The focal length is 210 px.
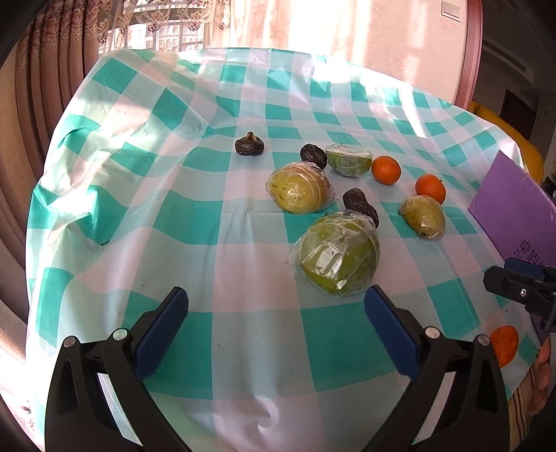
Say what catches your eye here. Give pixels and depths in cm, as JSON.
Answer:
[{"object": "larger orange", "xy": [430, 188], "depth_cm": 21.2}, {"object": "wrapped green half-fruit", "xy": [348, 160], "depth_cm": 22.6}, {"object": "small orange", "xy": [386, 169], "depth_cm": 23.7}, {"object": "yellowish wrapped fruit", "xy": [299, 188], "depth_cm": 18.5}, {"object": "smaller wrapped fruit", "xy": [422, 216], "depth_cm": 18.4}]

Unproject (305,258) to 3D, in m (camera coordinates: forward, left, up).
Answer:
(0.142, -0.019, -0.020)

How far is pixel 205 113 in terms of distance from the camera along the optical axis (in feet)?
1.09

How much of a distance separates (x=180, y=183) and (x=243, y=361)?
0.577 feet

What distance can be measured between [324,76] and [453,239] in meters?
0.49

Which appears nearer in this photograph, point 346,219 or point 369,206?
point 346,219

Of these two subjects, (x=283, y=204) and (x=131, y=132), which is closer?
(x=283, y=204)

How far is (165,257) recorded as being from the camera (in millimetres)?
139

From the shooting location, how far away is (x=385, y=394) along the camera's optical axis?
88 millimetres

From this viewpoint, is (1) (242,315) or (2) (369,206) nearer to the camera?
(1) (242,315)

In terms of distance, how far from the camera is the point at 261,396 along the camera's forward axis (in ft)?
0.29

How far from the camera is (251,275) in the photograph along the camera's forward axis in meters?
0.15

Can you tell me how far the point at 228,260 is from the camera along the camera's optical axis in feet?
0.51

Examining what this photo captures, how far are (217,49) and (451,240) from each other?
0.62 metres

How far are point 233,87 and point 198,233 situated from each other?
1.346 feet

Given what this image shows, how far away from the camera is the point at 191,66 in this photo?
36.9 centimetres

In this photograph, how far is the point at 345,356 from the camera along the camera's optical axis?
109 millimetres

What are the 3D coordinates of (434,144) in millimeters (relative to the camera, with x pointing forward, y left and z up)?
(429, -422, 227)
